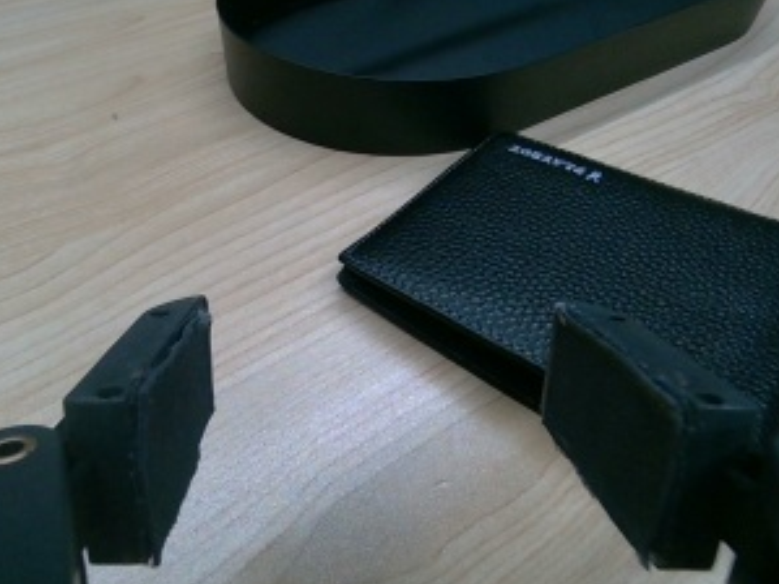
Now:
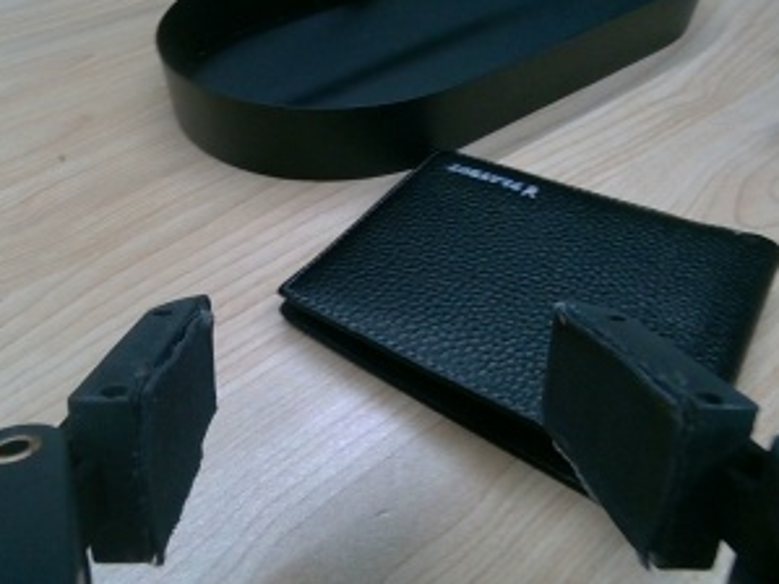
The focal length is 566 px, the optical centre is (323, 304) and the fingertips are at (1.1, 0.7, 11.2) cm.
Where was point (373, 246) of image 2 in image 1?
[435, 220]
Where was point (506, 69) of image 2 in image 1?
[573, 52]
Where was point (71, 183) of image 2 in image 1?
[124, 142]
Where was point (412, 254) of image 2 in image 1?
[475, 229]
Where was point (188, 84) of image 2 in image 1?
[247, 48]
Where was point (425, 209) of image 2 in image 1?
[487, 188]
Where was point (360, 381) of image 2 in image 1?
[418, 353]
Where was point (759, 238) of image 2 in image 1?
out of view
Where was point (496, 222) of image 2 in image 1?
[560, 204]
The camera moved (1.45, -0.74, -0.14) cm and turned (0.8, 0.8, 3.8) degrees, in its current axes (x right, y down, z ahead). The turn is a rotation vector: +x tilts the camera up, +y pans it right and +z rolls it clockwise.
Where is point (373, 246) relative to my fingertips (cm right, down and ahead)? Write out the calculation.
Same point in image 1: (435, 220)
Lens distortion: small
Without the rotation = (435, 220) rotated by (-0.8, -0.8, -3.8) degrees = (421, 221)
Parallax in x = 421 - 373 = 48 px
Pixels from centre = 421 - 323 = 98 px
Depth = (focal length · move right - pixels from centre · move ahead) / parallax = (566 · 1.45 - 98 · (-0.14)) / 48 = (820.7 - (-13.72)) / 48 = 834.42 / 48 = 17.4 cm
Right of the camera = (x - centre x) · depth / focal length = (373 - 323) · 17.4 / 566 = 1.5 cm
Down from the camera = (y - centre y) · depth / focal length = (246 - 304) · 17.4 / 566 = -1.8 cm
From the fingertips = (right, down, depth) - fingertips = (1.5, -1.8, 17.4) - (1.1, 0.7, 11.2) = (0.4, -2.5, 6.2) cm
Between the fingers? no
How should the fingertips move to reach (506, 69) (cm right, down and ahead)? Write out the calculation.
Same point in image 1: (573, 52)
Lens distortion: small
Without the rotation = (573, 52) rotated by (-0.8, -0.8, -3.8) degrees = (545, 47)
Parallax in x = 545 - 506 = 39 px
Pixels from centre = 545 - 323 = 222 px
Depth = (focal length · move right - pixels from centre · move ahead) / parallax = (566 · 1.45 - 222 · (-0.14)) / 39 = (820.7 - (-31.08)) / 39 = 851.78 / 39 = 21.8 cm
Right of the camera = (x - centre x) · depth / focal length = (506 - 323) · 21.8 / 566 = 7.0 cm
Down from the camera = (y - centre y) · depth / focal length = (69 - 304) · 21.8 / 566 = -9.1 cm
From the fingertips = (right, down, depth) - fingertips = (7.0, -9.1, 21.8) - (1.1, 0.7, 11.2) = (5.9, -9.8, 10.6) cm
Between the fingers? no
